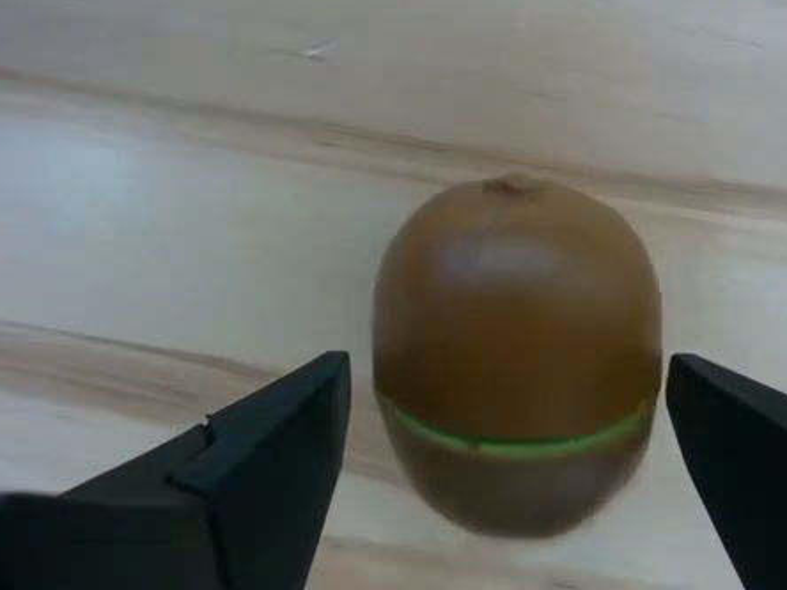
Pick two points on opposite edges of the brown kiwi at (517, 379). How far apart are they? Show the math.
True size: about 7.1 cm
Opposite edges: (517, 176), (517, 537)
Size in pixels = 537 - 176 = 361 px
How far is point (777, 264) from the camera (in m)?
0.161
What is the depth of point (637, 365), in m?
0.110
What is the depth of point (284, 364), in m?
0.161
